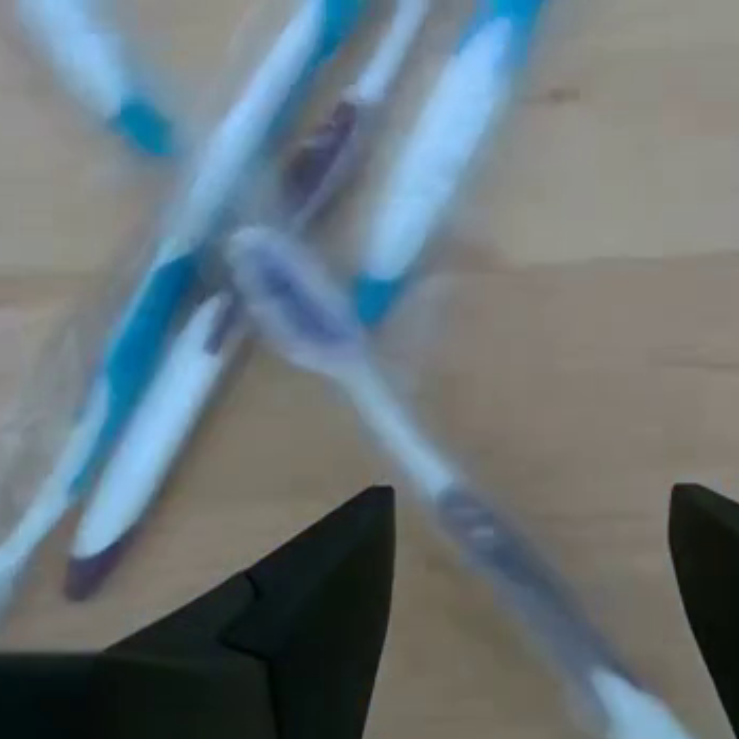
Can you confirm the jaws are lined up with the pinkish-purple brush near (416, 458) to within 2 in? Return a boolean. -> True
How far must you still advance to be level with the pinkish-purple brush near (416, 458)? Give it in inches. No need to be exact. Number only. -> 2
